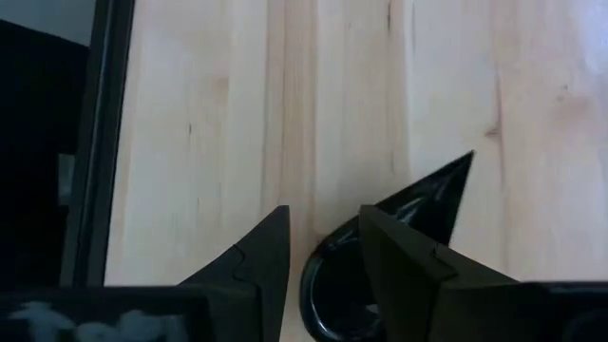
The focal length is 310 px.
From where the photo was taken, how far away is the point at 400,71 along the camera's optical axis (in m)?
0.152

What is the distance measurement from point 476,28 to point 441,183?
0.293ft

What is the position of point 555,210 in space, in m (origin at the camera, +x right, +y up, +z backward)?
(0.116, -0.018, -0.140)

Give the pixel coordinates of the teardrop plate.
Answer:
[428,205]

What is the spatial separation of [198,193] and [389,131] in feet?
0.314

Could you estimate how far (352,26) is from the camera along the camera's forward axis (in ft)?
0.512

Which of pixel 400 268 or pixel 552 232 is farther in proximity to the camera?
pixel 552 232

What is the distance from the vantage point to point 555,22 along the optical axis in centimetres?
15.3

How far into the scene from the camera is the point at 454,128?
0.483ft

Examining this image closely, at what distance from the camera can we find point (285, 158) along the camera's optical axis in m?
0.148

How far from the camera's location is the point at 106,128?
14.8 cm

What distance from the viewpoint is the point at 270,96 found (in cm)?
15.2

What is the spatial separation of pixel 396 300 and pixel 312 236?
68 millimetres

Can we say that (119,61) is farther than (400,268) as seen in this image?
Yes

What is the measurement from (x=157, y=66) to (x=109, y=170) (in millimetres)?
56

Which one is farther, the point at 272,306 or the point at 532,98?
the point at 532,98

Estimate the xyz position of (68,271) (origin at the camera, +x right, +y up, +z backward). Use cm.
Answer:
(-10.5, -4.6, -13.8)

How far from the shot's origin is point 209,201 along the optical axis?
0.477 ft
